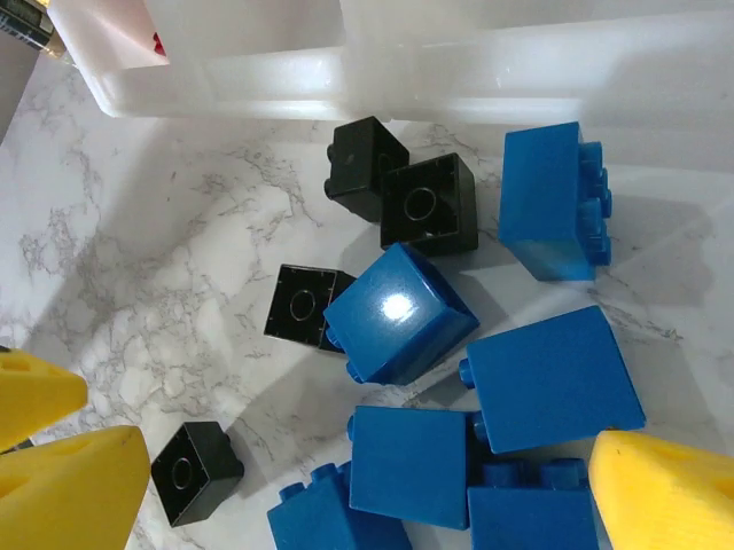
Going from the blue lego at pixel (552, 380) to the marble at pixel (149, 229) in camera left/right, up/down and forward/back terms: 195mm to the left, 60mm up and 181mm forward.
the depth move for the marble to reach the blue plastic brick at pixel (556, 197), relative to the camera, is closer
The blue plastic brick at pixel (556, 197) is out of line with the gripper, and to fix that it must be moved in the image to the left.
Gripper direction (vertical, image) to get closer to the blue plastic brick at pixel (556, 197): up.
